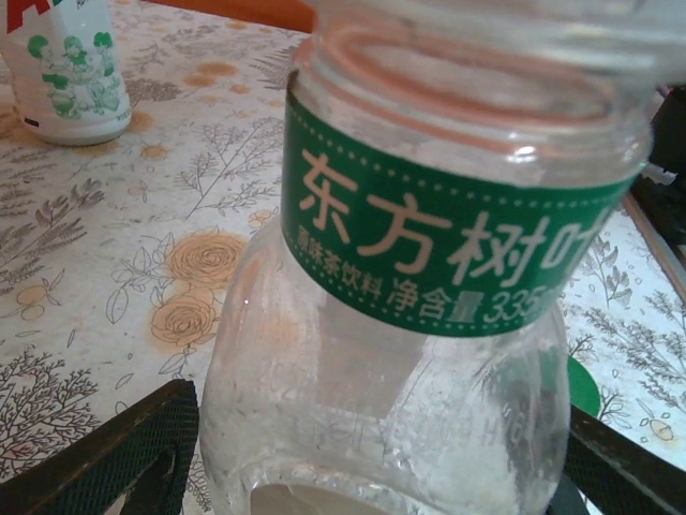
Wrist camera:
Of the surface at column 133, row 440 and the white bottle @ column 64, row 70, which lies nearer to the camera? surface at column 133, row 440
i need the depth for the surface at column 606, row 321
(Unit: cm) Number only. 22.0
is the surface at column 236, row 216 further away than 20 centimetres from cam Yep.
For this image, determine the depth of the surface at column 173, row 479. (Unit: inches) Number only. 3.2
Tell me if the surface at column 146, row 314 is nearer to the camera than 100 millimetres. Nope.
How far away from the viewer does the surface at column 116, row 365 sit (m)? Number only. 0.162
